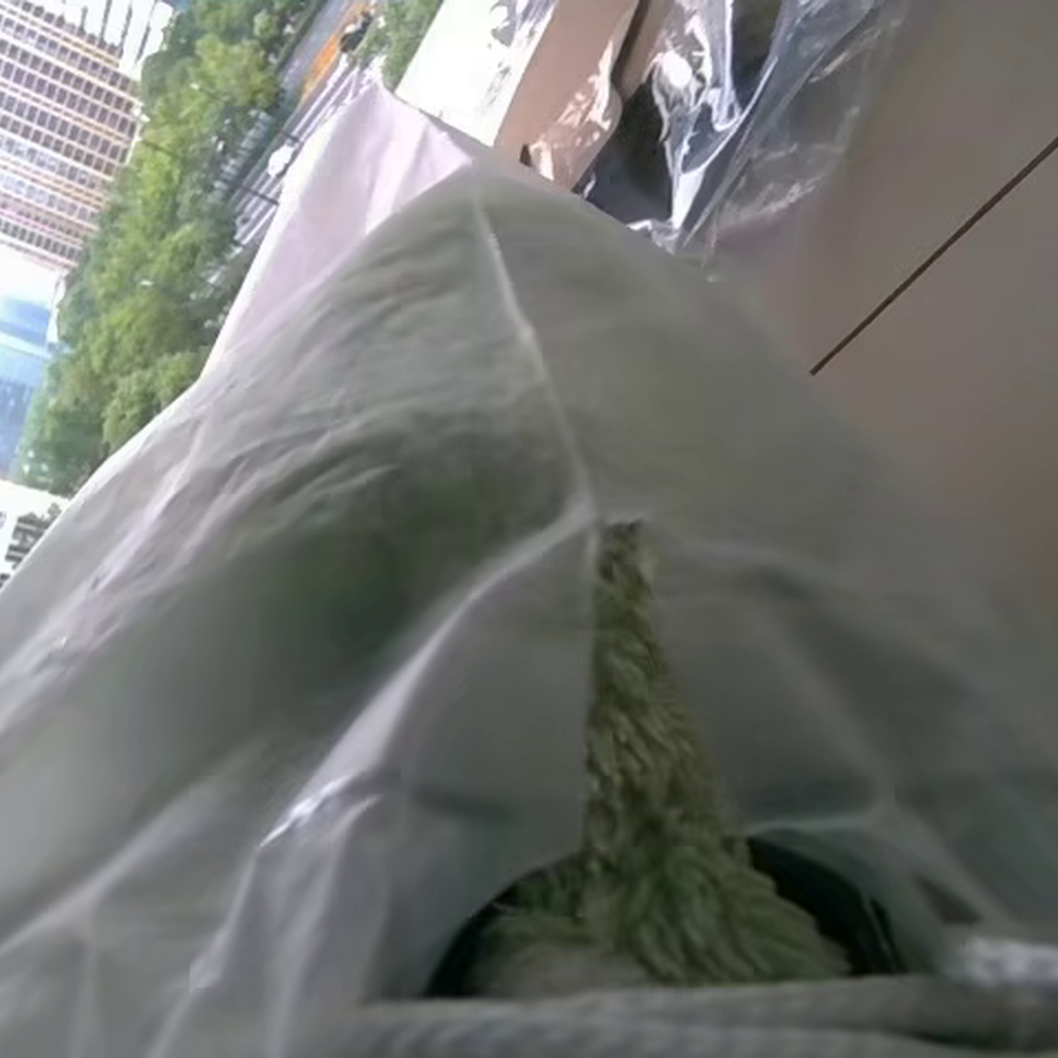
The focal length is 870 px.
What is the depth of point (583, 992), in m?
0.06
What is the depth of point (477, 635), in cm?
6.4
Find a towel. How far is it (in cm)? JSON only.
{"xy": [649, 884], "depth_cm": 5.8}
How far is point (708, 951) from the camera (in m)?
0.06
